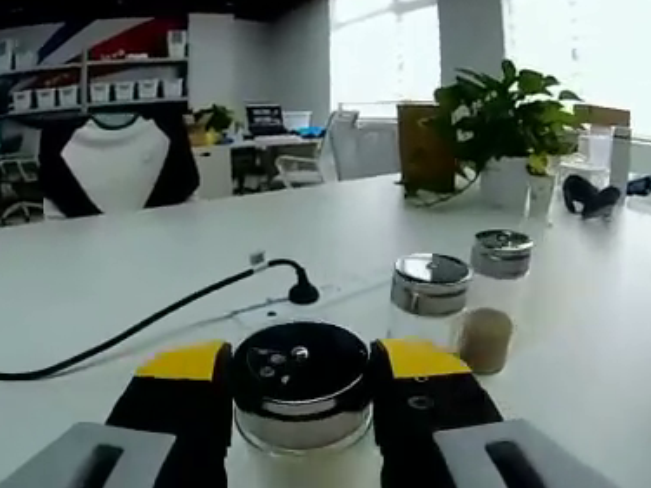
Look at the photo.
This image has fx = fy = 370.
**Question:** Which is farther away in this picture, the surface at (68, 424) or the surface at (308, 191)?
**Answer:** The surface at (308, 191)

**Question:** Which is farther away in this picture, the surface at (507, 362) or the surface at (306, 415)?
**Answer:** The surface at (507, 362)

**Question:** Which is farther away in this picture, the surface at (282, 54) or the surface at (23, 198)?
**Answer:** The surface at (282, 54)

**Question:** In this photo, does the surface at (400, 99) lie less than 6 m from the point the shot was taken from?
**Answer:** Yes

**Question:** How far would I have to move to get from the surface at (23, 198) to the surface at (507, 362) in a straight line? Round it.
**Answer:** About 4.60 m

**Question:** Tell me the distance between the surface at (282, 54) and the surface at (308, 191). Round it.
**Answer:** About 4.52 m

